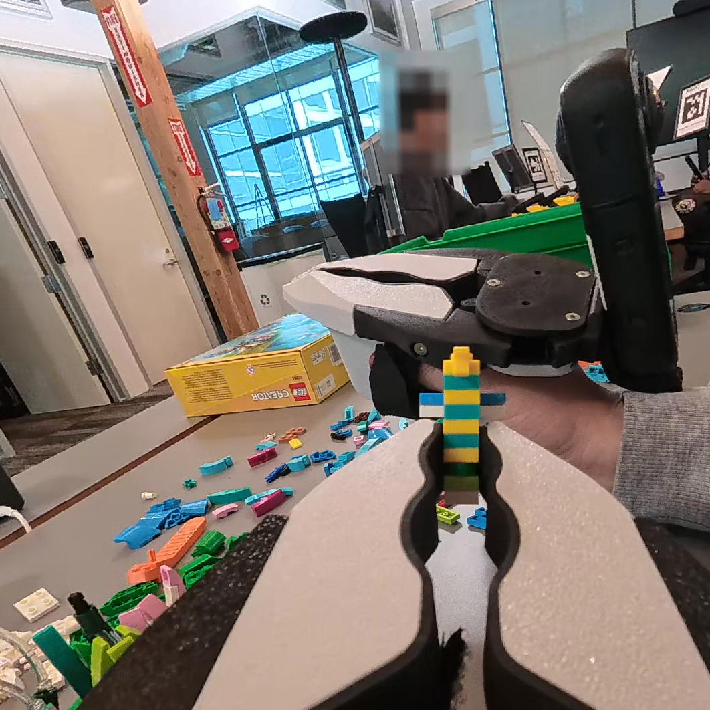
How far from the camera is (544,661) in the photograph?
6.0 cm

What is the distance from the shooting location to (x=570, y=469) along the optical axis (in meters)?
0.099

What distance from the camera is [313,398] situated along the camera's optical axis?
59.9cm

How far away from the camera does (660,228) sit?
7.53 inches

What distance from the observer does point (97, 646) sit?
192 mm

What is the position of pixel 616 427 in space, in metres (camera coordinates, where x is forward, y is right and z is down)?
(0.220, 0.117, 0.033)

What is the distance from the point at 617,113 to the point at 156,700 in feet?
0.639

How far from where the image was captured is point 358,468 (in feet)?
0.352

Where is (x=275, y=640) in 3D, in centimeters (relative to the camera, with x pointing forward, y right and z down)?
(6.9, -1.1, 3.9)

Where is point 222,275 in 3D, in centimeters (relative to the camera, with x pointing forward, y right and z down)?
(394.0, -79.9, -42.4)

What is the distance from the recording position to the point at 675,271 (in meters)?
2.610

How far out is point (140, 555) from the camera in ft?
1.208

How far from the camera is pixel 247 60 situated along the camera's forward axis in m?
5.705
